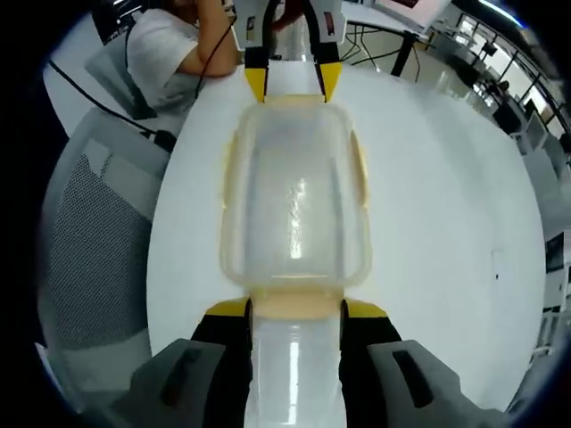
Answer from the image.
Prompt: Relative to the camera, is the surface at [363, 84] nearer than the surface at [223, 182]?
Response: No.

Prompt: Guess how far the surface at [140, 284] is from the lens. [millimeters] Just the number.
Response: 204

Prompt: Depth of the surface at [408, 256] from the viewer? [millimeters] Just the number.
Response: 206

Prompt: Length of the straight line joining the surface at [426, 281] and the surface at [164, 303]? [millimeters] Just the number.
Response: 347

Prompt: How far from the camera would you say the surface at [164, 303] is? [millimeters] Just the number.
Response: 188

